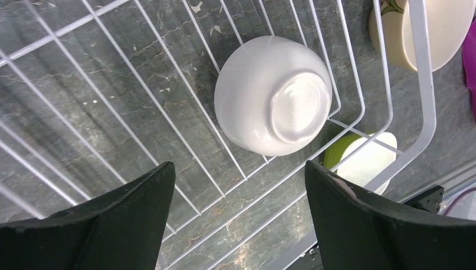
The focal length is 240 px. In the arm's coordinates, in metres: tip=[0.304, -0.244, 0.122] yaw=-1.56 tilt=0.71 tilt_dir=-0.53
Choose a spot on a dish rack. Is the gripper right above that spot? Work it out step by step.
Dish rack: at (28, 154)
Where the gripper would land: (196, 126)
Offset right in the image ≈ -0.137 m
Offset up in the image ≈ -0.008 m
Image right, in the arm's axes = (cos(yaw), sin(yaw)) = (cos(-1.56), sin(-1.56)) = (0.011, -1.000)
Image up, in the arm's axes = (-sin(yaw), cos(yaw)) = (1.000, 0.011)
Move = offset right × image right + offset up × image up = -0.137 × (0.011, -1.000) + (-0.008) × (1.000, 0.011) = (-0.010, 0.137) m
Goal = tip + move = (0.304, -0.244) + (-0.010, 0.137) = (0.294, -0.107) m
Distance to move = √((-0.010)² + 0.137²) = 0.137 m
Lined up (within 0.02 m)? 0.137 ≥ 0.02, so no
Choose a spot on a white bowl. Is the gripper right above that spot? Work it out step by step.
White bowl: at (273, 94)
Where the gripper would land: (196, 126)
Offset right in the image ≈ 0.041 m
Offset up in the image ≈ 0.039 m
Image right, in the arm's axes = (cos(yaw), sin(yaw)) = (cos(-1.56), sin(-1.56)) = (0.011, -1.000)
Image up, in the arm's axes = (-sin(yaw), cos(yaw)) = (1.000, 0.011)
Move = offset right × image right + offset up × image up = 0.041 × (0.011, -1.000) + 0.039 × (1.000, 0.011) = (0.039, -0.041) m
Goal = tip + move = (0.304, -0.244) + (0.039, -0.041) = (0.343, -0.285) m
Distance to move = √(0.039² + (-0.041)²) = 0.057 m
Lined up (within 0.02 m)? 0.057 ≥ 0.02, so no
